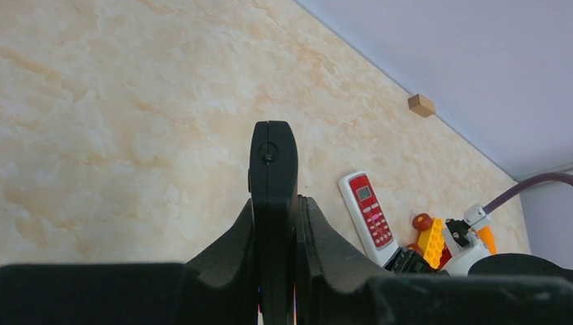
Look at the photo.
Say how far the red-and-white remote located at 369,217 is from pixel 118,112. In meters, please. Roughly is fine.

0.33 m

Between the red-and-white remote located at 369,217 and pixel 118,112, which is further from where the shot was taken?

the red-and-white remote located at 369,217

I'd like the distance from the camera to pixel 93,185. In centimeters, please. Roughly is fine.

30 cm

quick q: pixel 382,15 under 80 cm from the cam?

yes

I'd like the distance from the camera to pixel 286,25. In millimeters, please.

536 mm

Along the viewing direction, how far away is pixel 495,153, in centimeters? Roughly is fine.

85 cm

